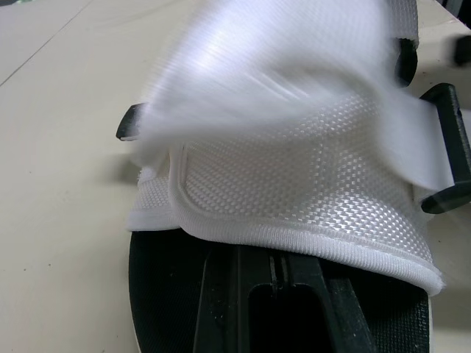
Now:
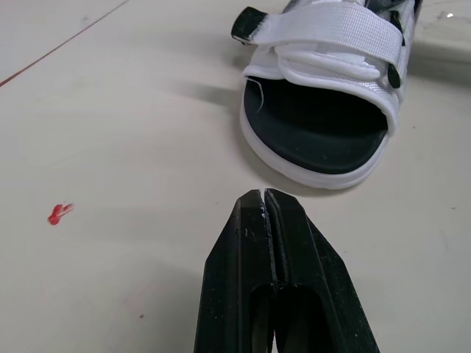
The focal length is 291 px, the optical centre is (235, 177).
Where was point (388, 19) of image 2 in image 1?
moved
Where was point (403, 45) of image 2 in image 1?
moved
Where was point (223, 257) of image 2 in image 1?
on the gripper
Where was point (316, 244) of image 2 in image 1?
on the gripper
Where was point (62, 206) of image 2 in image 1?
out of view
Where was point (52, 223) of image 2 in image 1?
out of view
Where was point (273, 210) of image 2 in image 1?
on the gripper
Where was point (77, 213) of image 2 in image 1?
out of view
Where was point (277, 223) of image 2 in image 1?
on the gripper
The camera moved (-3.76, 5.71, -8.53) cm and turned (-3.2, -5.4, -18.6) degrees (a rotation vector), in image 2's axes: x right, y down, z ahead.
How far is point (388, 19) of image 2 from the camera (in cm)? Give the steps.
In image 1: it moved, so can't triangulate
Depth by eye ≈ 16.2 cm
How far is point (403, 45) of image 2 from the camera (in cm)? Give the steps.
In image 1: it moved, so can't triangulate
Depth by eye ≈ 16.0 cm
